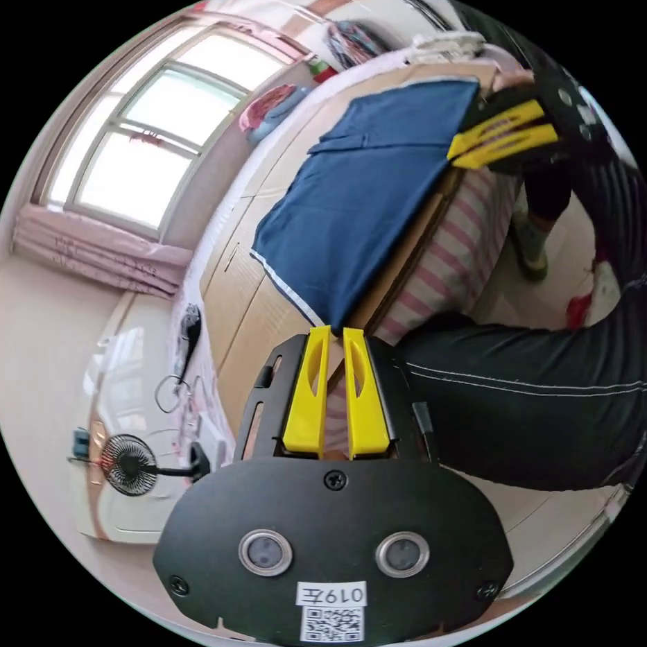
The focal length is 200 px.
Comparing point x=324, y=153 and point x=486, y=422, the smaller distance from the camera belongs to point x=486, y=422.
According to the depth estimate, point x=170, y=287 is 97.0 in from the camera.
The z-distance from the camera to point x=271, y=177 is 35.9 in.
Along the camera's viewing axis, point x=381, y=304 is 12.0 in out.
